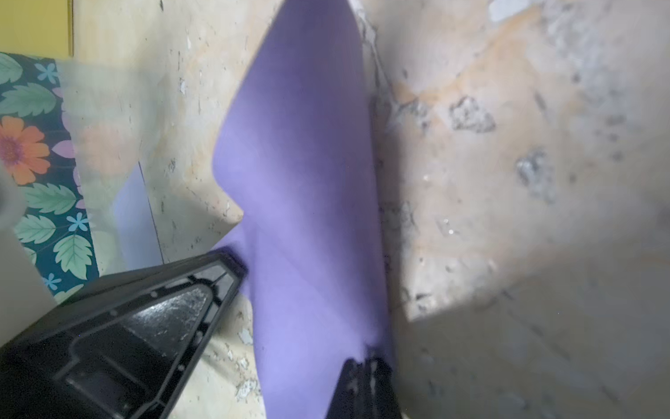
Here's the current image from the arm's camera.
In this picture, how far from the camera is the spot at column 340, row 358?
=> 10.2 cm
Quick one: the spot at column 112, row 323 or the spot at column 188, row 135, which is farther out from the camera?
=> The spot at column 188, row 135
Which is farther out, the spot at column 446, row 381 or the spot at column 335, row 370?
=> The spot at column 335, row 370
